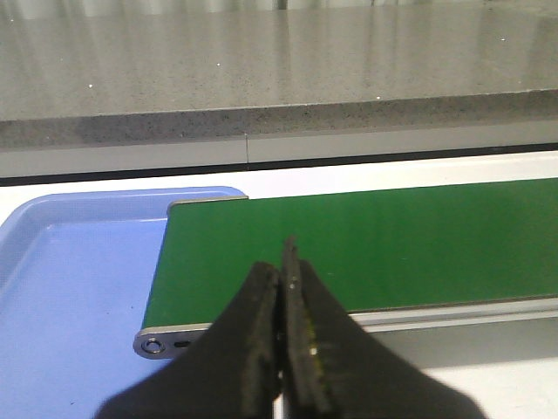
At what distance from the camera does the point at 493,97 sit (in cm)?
56.4

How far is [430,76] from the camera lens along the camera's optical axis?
626mm

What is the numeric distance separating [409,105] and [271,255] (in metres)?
0.32

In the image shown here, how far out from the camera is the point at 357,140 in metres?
0.59

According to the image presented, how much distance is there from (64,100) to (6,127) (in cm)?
7.8

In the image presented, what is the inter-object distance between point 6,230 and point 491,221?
0.47m

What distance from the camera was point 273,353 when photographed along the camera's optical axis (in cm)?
8.8

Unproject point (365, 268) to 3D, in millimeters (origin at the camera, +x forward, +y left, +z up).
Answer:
(335, -67, -61)

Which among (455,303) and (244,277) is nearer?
(455,303)

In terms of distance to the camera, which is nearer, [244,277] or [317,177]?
[244,277]

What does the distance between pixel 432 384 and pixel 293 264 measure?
0.05m

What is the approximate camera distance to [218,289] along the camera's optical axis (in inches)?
12.72

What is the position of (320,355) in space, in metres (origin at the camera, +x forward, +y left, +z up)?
(0.071, -0.007, -0.027)

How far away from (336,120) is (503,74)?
0.855 feet

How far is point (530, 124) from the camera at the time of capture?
60.4 centimetres

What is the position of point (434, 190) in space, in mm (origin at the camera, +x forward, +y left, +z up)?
(423, -153, -1)

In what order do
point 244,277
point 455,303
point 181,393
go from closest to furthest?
point 181,393 → point 455,303 → point 244,277

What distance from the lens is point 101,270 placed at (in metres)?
0.43

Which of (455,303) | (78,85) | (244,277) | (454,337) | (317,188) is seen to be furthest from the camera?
(78,85)

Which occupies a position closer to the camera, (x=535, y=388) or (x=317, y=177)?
(x=535, y=388)

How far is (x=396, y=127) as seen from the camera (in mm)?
582

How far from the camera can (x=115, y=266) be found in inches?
17.31

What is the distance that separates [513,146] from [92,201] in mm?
571
